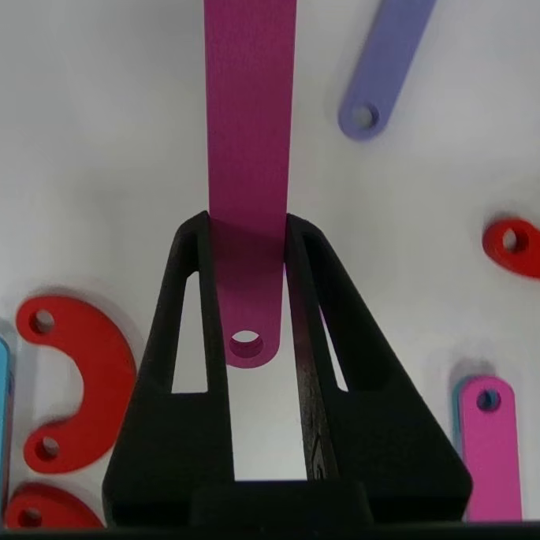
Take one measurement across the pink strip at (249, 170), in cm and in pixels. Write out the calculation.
Real size ≈ 1.8 cm
Opposite edges: (209, 170), (288, 170)
Size in pixels = 288 − 209 = 79 px
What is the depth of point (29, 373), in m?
0.20
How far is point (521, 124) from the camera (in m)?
0.20
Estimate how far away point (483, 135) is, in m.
0.20
